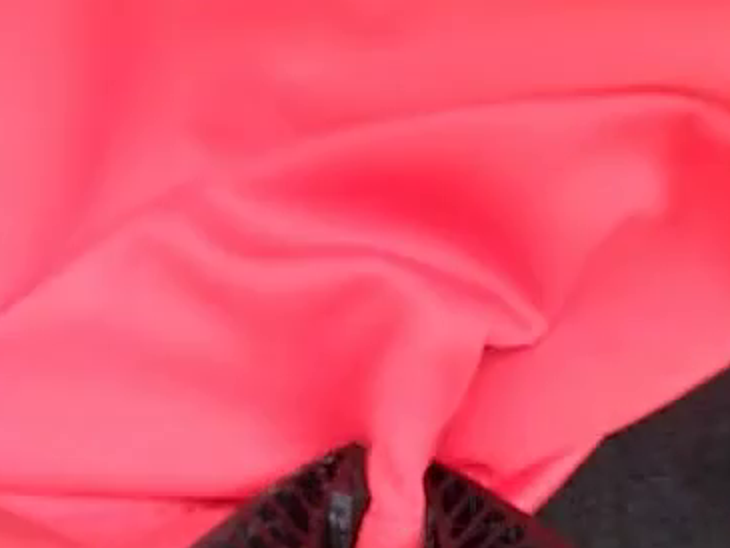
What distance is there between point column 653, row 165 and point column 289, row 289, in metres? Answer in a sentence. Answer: The segment joining point column 653, row 165 and point column 289, row 289 has a length of 0.055 m.
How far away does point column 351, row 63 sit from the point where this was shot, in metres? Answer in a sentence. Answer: Point column 351, row 63 has a depth from the camera of 0.129 m.
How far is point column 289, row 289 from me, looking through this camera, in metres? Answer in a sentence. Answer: The camera is separated from point column 289, row 289 by 0.133 m.
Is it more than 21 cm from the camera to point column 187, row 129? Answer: no
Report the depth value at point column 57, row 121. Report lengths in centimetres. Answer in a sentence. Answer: In this image, the depth of point column 57, row 121 is roughly 13.5 cm.
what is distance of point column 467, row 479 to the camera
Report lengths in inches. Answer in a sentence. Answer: From the viewpoint of this photo, point column 467, row 479 is 4.7 in away.
